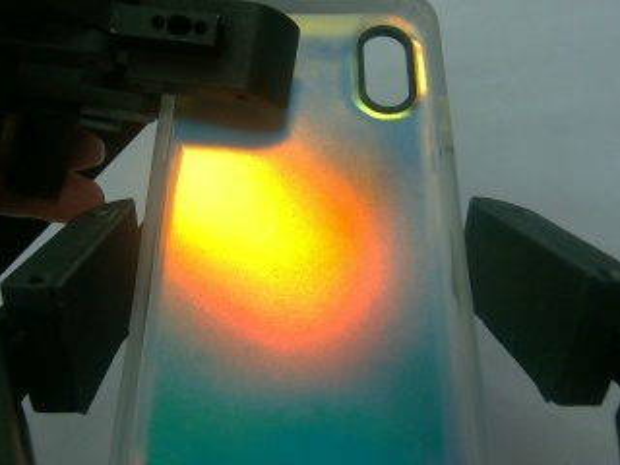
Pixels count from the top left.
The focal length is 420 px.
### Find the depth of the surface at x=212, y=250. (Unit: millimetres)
It's 86 mm away.

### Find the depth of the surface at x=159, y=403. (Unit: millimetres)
It's 76 mm away.

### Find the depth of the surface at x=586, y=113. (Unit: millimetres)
It's 191 mm away.

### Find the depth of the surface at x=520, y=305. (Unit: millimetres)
It's 83 mm away.

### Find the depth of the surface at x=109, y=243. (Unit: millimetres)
It's 75 mm away.

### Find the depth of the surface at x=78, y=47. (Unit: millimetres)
It's 88 mm away.

